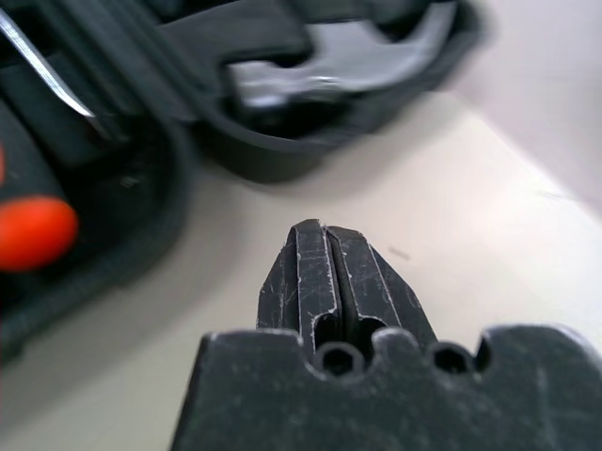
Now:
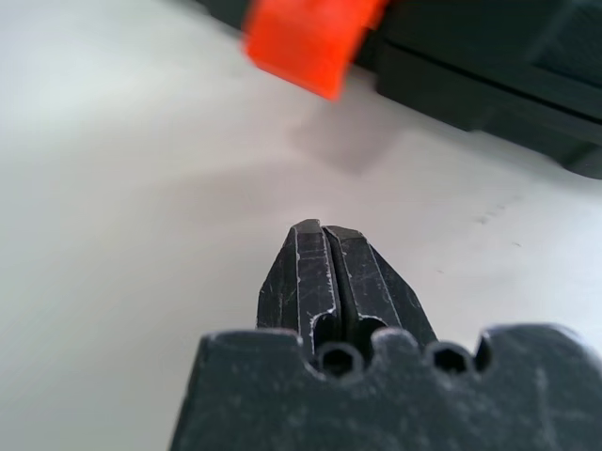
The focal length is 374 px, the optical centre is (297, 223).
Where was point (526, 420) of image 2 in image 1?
on the gripper
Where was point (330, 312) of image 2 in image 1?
on the gripper
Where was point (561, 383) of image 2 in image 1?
on the gripper
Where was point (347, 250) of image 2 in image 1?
on the gripper
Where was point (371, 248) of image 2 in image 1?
on the gripper
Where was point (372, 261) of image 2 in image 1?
on the gripper
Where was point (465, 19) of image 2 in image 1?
out of view
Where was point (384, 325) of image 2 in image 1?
on the gripper
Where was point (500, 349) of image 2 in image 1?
on the gripper
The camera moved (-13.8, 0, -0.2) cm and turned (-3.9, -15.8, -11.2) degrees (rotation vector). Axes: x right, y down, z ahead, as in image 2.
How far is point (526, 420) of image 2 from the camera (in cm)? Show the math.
Same point in image 1: it moves with the camera, so can't triangulate
Depth by eye ~ 3.8 cm
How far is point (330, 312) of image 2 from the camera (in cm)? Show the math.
Same point in image 1: it moves with the camera, so can't triangulate
Depth by eye ~ 6.2 cm
